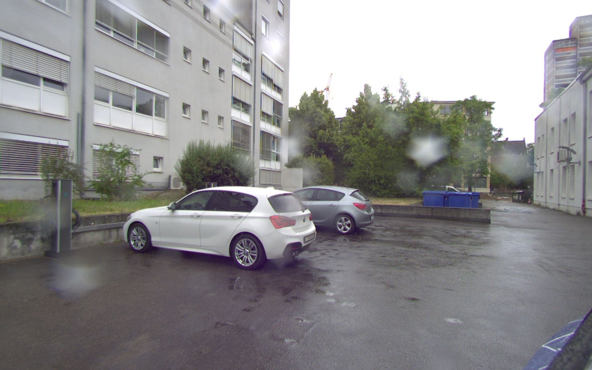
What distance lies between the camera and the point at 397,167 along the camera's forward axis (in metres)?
23.3

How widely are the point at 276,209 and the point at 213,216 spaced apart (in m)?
1.26

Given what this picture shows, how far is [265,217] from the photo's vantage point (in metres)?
5.73

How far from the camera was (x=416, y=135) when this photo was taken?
2218 cm

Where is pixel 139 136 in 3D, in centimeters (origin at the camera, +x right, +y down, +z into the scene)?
(-737, -221, 1524)

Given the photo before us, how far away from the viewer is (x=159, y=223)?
6.58 metres

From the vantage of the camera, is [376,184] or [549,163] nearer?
[376,184]

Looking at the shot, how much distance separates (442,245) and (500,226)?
5533 mm

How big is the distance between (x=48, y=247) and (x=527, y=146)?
95344 mm

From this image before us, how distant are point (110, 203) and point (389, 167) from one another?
1808 centimetres

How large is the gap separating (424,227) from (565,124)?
2153 centimetres

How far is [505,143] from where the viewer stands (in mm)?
48047

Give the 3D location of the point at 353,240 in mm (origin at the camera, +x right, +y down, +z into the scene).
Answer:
(1720, 1610, 9844)

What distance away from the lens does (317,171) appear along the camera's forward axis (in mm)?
25391

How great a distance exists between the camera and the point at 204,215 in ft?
20.2

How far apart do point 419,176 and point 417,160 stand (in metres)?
1.21

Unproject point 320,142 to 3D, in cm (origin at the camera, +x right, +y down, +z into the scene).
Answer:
(307, -507, 4027)

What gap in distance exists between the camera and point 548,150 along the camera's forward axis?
29.7 m

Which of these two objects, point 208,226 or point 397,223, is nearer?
point 208,226

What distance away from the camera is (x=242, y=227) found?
19.0ft

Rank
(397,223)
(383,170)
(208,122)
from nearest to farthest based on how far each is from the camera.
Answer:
(397,223) < (208,122) < (383,170)

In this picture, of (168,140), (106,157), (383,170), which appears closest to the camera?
(106,157)

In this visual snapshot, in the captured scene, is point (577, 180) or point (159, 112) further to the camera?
point (577, 180)
